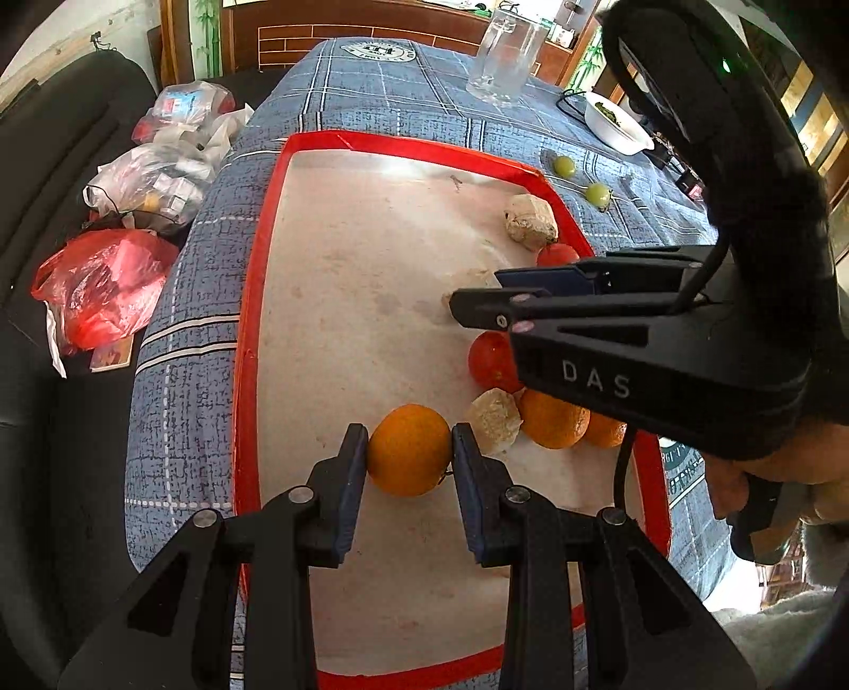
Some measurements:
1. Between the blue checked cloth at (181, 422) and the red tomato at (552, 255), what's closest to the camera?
blue checked cloth
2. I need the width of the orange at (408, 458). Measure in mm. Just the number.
29
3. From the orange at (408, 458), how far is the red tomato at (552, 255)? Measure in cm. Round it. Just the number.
16
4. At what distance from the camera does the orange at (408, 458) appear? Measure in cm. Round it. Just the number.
11
